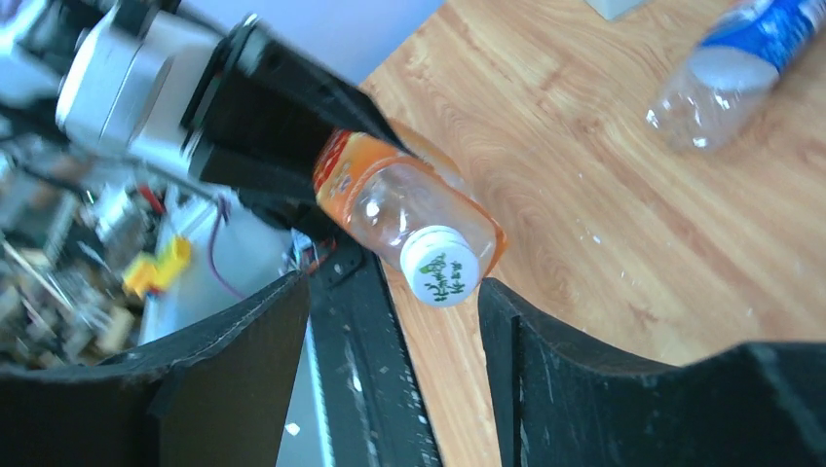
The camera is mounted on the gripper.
left or right the white cap = Right.
lateral move to align with the bottle @ column 718, row 88 = Right by 23 centimeters.
end effector to the bottle @ column 718, row 88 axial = 19 centimeters.
